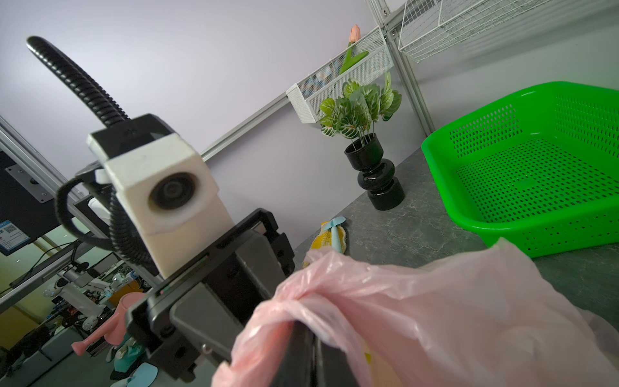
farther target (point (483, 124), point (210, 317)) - Point (483, 124)
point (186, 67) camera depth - 0.581 metres
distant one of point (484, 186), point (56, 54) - Point (484, 186)
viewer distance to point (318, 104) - 0.547 metres
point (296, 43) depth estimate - 0.641 metres
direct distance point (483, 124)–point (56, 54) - 0.677 metres
